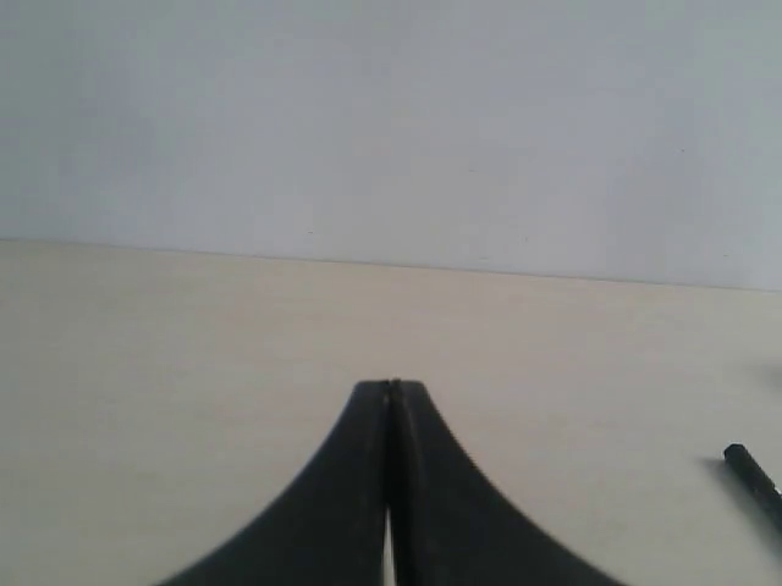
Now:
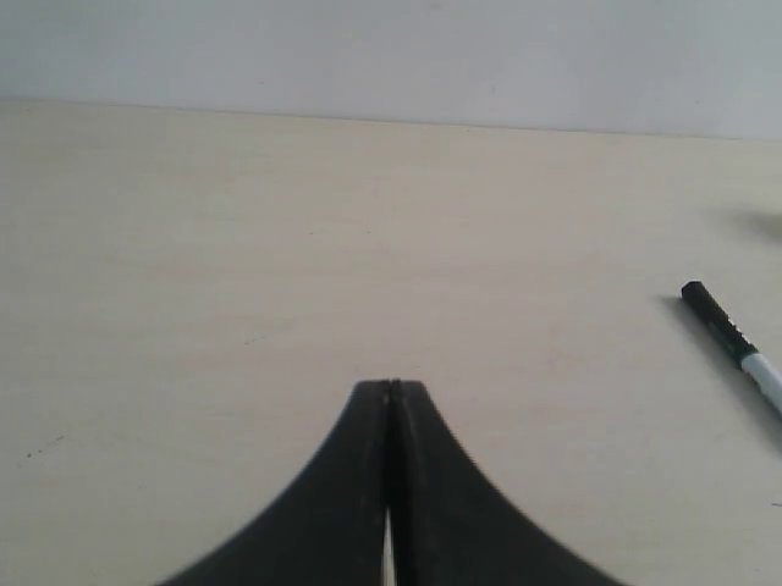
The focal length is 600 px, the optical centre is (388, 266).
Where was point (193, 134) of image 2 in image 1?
[244, 280]
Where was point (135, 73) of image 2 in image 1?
[196, 224]
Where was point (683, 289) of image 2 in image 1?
[726, 452]
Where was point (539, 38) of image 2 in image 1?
[567, 198]
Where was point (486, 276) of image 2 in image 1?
[523, 430]
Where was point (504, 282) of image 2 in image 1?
[541, 437]
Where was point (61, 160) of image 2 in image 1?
[124, 304]
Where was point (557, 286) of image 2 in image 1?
[596, 443]
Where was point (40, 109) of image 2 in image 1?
[109, 254]
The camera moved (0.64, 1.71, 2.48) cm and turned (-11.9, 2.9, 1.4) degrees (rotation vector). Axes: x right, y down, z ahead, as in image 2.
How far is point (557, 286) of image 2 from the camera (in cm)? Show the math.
Match in image 1: (596, 443)
Lens distortion: small
Corrected for the turn = (596, 443) rotated by (11.9, -2.9, -1.4) degrees = (558, 307)
Parallax in y = 307 − 286 = 21 px
Pixels from centre = 307 − 266 = 41 px
Depth = (focal length × move down − pixels from centre × move ahead) ÷ parallax = (600 × 1.71 − 41 × 2.48) ÷ 21 = (1026 − 101.68) ÷ 21 = 924.32 ÷ 21 = 44.0 cm
